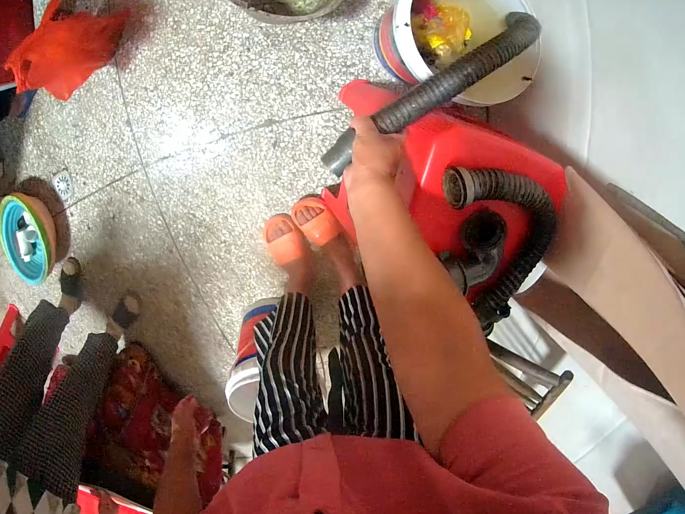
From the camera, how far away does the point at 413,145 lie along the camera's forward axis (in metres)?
0.398

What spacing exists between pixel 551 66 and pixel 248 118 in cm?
73.9

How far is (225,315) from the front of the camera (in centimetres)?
102.6

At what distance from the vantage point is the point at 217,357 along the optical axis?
3.798 feet

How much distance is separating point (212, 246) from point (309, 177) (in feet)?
1.206

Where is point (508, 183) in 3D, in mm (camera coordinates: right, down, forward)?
(211, -97, 339)

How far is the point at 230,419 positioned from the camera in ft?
4.430

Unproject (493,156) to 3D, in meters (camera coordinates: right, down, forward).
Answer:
(0.194, -0.133, 0.345)

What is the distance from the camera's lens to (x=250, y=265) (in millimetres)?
941

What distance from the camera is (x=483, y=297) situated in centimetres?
43.6

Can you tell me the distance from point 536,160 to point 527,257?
0.153 meters

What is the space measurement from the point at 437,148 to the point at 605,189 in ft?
1.316

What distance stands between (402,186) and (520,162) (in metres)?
0.177

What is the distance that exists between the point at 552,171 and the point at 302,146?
0.606m

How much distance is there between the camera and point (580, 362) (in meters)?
0.377

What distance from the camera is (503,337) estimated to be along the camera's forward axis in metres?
1.004

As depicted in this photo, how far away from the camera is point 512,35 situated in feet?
0.964

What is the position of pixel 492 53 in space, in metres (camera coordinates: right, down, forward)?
(0.201, -0.286, 0.310)
